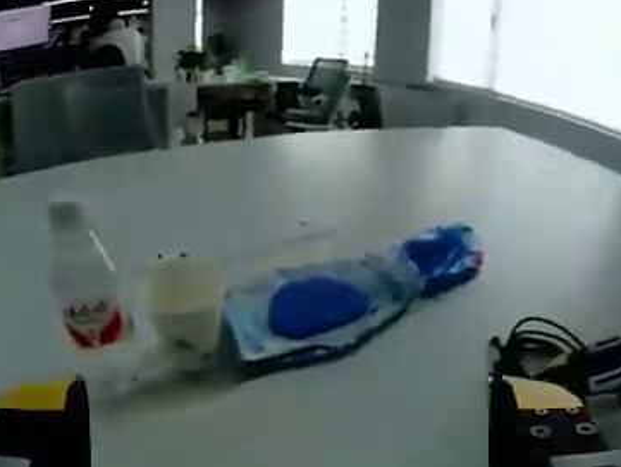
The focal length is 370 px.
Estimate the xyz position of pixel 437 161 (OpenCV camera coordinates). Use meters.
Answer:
(0.330, -0.184, 0.892)

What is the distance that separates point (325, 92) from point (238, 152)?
6.548ft

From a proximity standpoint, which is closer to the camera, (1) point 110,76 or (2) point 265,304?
(2) point 265,304

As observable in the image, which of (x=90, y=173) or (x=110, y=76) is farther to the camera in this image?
(x=110, y=76)

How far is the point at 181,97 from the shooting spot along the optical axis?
2.649 meters

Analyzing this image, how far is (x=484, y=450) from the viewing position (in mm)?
233

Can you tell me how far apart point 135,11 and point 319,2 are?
10.465ft

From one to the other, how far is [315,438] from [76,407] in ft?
0.726

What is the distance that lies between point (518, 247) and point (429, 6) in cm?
236.3

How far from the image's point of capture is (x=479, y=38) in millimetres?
1964

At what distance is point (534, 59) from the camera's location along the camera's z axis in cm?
169.7

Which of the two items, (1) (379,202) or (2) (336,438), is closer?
(2) (336,438)

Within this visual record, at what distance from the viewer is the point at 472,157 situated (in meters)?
0.948

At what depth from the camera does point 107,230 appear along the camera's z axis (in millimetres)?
540

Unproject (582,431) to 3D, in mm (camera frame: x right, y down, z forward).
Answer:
(67, 51, 62)

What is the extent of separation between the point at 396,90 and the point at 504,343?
8.548ft

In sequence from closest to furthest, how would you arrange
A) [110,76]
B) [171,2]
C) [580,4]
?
[110,76] < [580,4] < [171,2]

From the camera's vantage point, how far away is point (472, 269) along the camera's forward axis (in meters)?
0.449

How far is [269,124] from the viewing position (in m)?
2.829

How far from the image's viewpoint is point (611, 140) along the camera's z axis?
141.1cm

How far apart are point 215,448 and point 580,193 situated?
1.008 meters

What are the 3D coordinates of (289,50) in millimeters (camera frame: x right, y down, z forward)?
(-237, -2063, 3781)

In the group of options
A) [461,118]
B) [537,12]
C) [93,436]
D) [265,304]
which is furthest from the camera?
[461,118]
